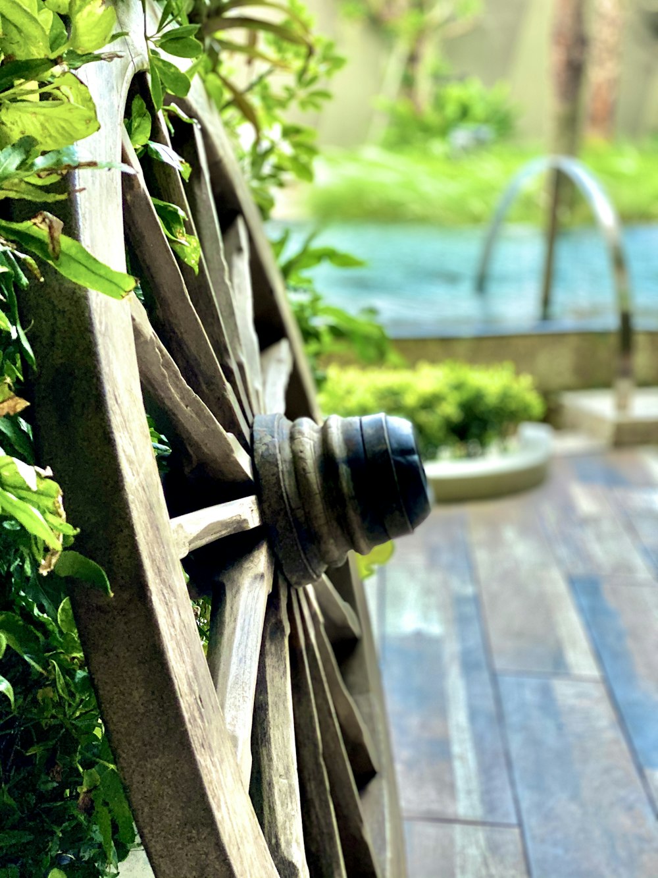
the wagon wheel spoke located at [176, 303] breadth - 0.05 m
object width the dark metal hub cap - 0.21 m
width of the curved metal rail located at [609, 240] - 0.53 m
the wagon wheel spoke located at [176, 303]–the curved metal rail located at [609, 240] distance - 3.29 m
